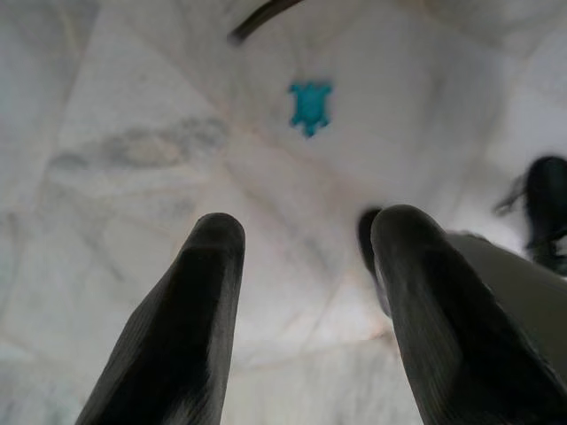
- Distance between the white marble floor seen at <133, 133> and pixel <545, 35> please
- 71.0 cm.
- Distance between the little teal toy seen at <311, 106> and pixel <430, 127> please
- 19.9 cm.
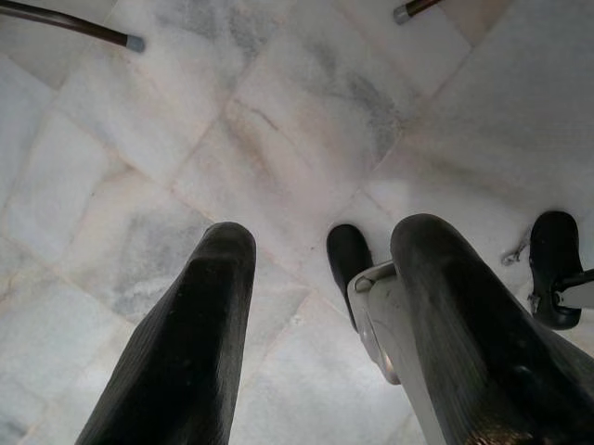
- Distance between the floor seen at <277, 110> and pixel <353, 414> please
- 54.6 cm.
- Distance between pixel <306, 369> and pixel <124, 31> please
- 68.1 cm.
